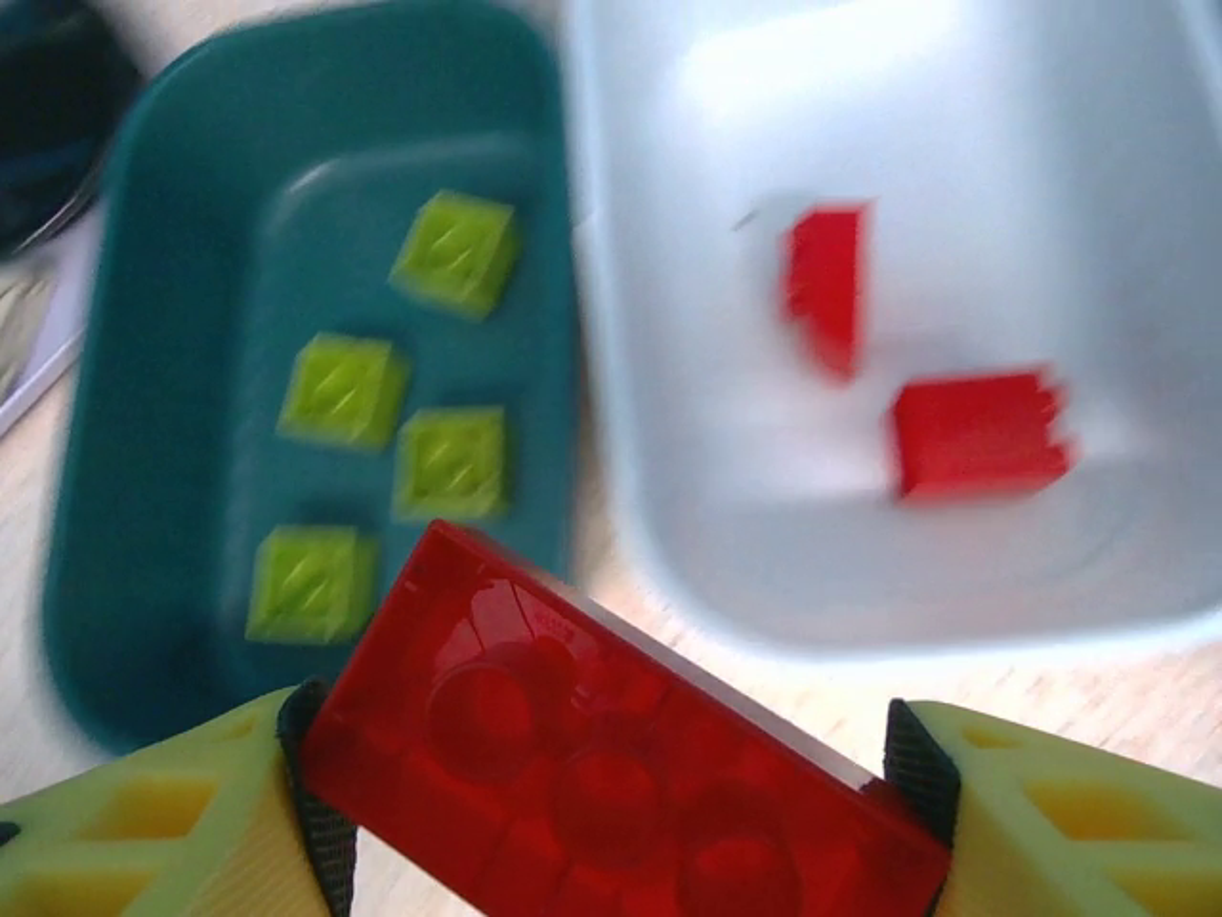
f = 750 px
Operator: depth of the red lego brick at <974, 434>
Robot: It's about 0.206m away.
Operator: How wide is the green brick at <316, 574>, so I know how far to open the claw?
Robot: 0.039m wide.
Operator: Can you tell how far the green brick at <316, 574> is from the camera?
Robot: Close to 0.249m.
